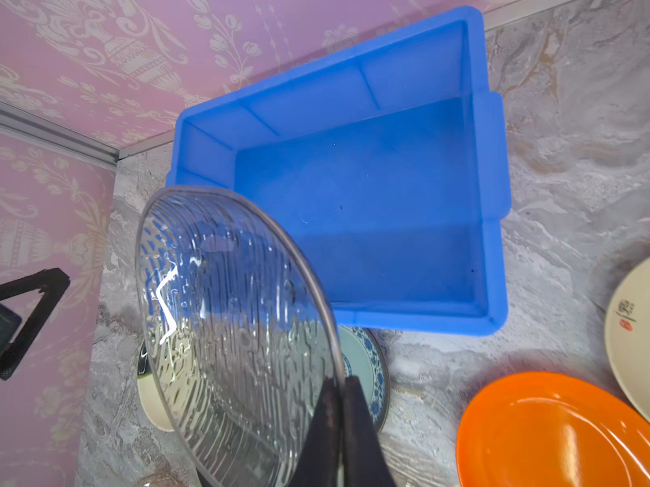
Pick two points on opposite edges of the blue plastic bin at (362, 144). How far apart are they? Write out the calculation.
True span ≈ 24.7 cm
Edge pixels: (315, 61), (377, 327)
Span in the image = sqrt((377 - 315)^2 + (327 - 61)^2) = 273 px
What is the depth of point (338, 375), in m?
0.091
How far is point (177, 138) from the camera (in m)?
0.357
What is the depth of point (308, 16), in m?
0.333
